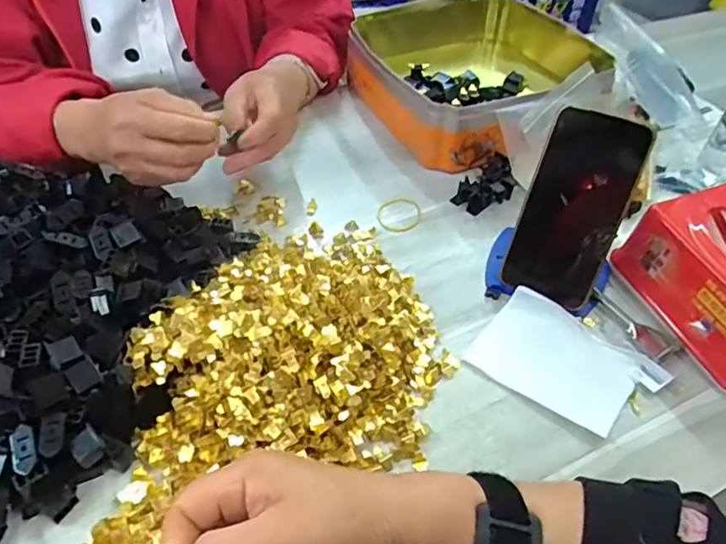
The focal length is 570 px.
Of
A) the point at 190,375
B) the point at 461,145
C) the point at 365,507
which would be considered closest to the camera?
the point at 365,507

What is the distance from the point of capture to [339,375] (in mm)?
395

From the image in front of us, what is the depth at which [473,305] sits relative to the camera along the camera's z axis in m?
0.487

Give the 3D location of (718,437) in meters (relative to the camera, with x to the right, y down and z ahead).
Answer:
(0.253, 0.117, 0.405)

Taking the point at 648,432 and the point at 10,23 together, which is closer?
the point at 648,432

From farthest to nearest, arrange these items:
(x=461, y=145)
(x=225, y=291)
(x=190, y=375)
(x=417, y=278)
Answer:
(x=461, y=145) > (x=417, y=278) > (x=225, y=291) > (x=190, y=375)

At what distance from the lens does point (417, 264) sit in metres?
0.524

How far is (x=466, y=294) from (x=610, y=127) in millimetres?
174

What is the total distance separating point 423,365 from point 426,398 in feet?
0.088

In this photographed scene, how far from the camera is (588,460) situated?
1.274ft

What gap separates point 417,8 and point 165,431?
0.649 meters

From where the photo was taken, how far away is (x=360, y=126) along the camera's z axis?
2.221ft

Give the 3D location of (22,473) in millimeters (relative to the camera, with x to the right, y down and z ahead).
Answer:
(-203, 120, 340)

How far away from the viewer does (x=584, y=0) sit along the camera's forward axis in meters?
1.827

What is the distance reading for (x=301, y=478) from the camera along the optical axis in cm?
28.6

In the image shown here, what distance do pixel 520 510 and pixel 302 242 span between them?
311 millimetres

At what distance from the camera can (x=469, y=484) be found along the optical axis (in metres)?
0.305

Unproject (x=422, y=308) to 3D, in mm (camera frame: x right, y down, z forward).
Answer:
(51, 31, 481)

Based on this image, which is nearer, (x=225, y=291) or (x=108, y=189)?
(x=225, y=291)

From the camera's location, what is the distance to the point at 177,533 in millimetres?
279

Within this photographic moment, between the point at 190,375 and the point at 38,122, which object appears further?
the point at 38,122

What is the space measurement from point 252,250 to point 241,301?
0.360ft

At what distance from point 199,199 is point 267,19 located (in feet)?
0.990
